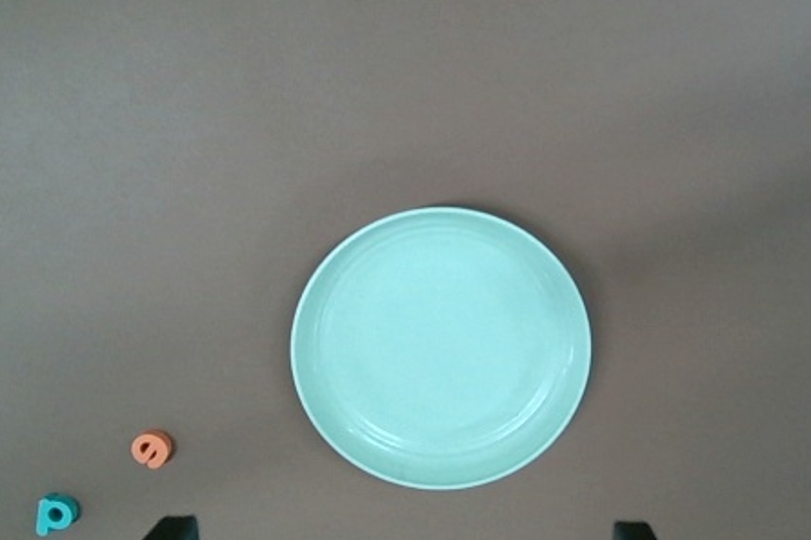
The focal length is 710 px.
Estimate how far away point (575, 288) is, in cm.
45.4
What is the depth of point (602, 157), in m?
0.46
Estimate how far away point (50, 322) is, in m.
0.48
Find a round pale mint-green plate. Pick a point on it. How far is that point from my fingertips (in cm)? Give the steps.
Where the fingertips would meet: pixel (412, 537), depth ≈ 16.4 cm
Round pale mint-green plate: pixel (440, 351), depth ≈ 48.7 cm
Forward = object depth - fingertip depth = 48.7 - 16.4 = 32.3 cm
Right of the fingertips ≈ -0.2 cm
Down from the fingertips ≈ -1.1 cm
Straight-line distance = √(forward² + right² + down²) = √(32.3² + (-0.2)² + (-1.1)²) = 32.3 cm
